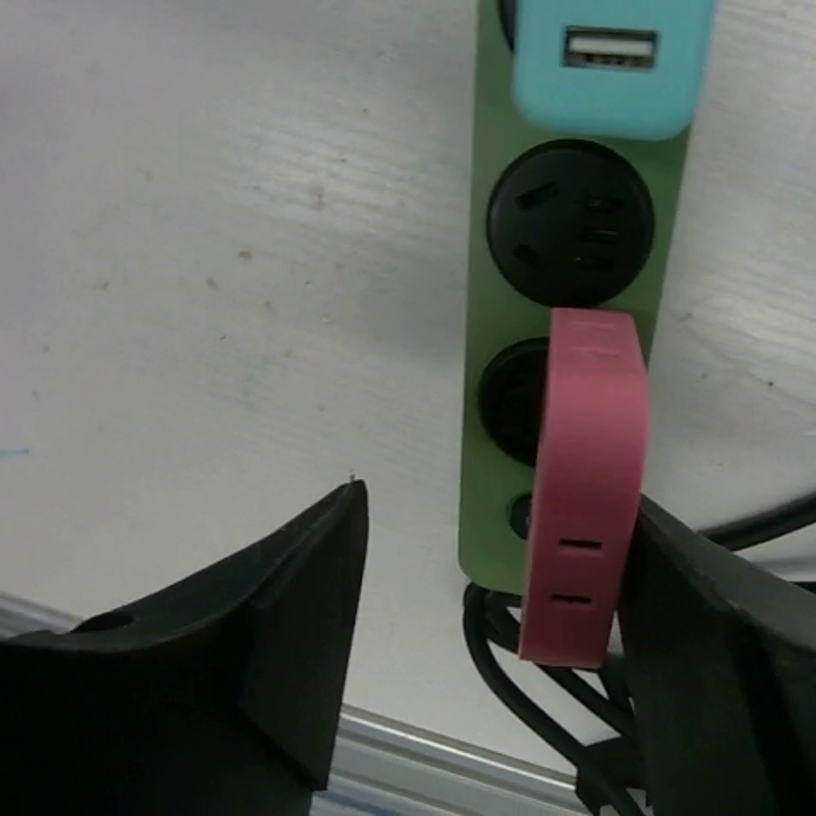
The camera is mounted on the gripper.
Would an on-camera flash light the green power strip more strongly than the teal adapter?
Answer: No.
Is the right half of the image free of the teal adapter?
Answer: No.
